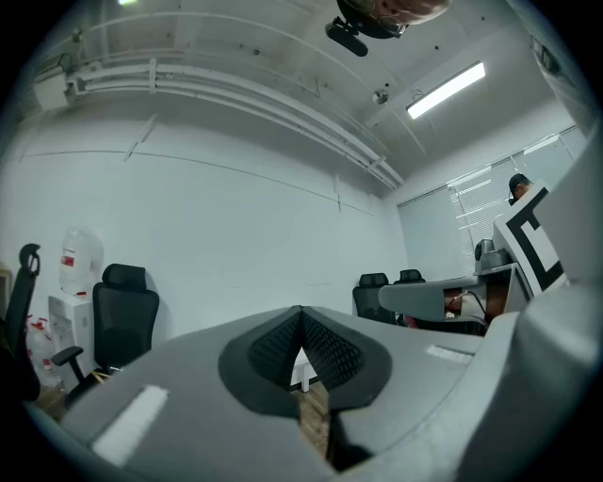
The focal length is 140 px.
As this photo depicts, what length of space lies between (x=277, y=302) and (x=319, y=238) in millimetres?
825

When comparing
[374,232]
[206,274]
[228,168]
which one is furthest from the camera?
[374,232]

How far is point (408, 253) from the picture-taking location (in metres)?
2.241

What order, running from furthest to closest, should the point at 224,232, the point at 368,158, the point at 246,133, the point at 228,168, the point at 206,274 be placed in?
the point at 368,158
the point at 246,133
the point at 228,168
the point at 224,232
the point at 206,274

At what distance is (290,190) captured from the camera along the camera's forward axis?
1.569 metres

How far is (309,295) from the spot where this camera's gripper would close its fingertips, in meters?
1.348

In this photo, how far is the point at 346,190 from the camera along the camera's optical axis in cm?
217.0

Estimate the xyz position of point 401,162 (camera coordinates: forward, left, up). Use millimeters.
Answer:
(2455, -2125, 1626)

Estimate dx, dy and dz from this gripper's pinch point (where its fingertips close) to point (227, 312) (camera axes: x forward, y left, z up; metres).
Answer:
(0.838, 0.583, -0.516)

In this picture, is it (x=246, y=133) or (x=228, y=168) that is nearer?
(x=228, y=168)

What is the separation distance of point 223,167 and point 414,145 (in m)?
3.545

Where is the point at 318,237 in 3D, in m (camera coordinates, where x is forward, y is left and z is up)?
(1.604, -0.190, 0.007)

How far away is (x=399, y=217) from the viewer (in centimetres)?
245.3

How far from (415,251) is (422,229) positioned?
0.421 meters

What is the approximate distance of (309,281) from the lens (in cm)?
139.5

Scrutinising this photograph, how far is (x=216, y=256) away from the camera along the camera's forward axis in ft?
3.332

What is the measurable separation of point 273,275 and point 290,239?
15.39 inches

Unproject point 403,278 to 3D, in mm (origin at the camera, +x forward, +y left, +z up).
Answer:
(1810, -1507, -595)

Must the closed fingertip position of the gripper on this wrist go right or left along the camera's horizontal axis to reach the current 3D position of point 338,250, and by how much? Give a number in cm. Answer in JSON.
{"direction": "right", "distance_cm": 44.2}

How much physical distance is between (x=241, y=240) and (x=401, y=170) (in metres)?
3.243

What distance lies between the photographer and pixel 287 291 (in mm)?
1253

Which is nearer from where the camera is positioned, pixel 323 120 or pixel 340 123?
pixel 323 120

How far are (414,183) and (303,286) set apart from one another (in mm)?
2800

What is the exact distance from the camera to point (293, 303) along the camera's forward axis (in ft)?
4.086

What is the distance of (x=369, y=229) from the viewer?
87.90 inches

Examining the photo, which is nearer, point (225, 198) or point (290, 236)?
point (225, 198)

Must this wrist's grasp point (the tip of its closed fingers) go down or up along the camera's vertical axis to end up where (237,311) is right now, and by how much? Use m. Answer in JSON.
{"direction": "down", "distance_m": 0.522}
